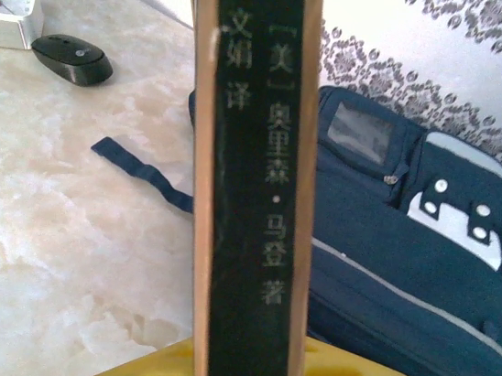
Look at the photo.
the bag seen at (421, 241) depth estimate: 14 inches
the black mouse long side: 4 inches
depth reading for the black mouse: 16 inches
